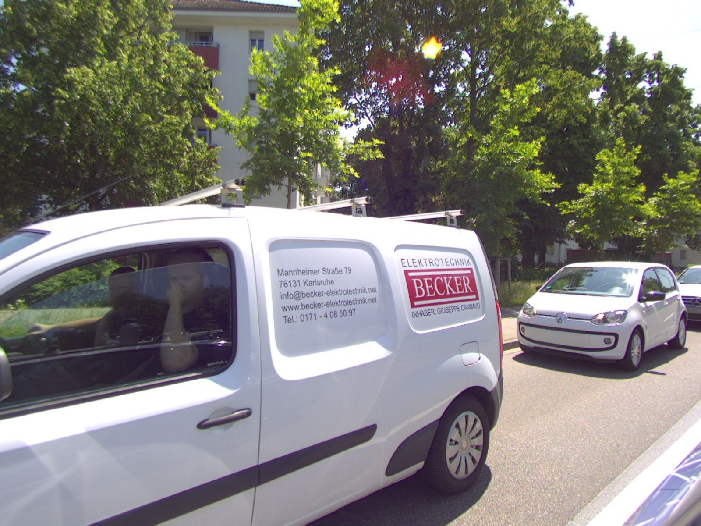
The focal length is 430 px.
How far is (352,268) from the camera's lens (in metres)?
2.37

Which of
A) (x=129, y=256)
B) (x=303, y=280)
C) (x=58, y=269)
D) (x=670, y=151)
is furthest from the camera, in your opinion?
(x=670, y=151)

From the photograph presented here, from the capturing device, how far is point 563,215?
24672mm

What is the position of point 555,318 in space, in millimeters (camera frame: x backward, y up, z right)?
(-6513, -781, 3002)

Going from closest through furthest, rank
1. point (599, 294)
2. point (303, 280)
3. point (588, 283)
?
point (303, 280), point (599, 294), point (588, 283)

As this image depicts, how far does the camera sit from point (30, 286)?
144 centimetres

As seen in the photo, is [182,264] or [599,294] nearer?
[182,264]

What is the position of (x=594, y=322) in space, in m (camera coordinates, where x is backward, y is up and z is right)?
(-6.14, -0.79, 3.36)

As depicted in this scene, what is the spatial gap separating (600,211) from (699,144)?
22.2 m

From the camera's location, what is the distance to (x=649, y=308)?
6.45 metres

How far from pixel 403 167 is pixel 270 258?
589 inches

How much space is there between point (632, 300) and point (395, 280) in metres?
5.24

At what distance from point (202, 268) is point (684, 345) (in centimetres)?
869

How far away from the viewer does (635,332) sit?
591 cm

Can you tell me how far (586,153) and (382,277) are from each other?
2558 centimetres

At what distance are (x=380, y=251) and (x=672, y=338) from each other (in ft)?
23.0

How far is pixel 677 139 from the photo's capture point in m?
32.7

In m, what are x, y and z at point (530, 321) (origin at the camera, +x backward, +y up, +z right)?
(-6.79, -0.86, 2.75)

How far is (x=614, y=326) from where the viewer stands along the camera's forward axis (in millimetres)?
5969

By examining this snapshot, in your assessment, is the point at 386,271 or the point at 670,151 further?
the point at 670,151

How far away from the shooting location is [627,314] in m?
6.03

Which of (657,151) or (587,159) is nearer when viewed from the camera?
(587,159)

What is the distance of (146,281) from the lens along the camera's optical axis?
5.23 feet
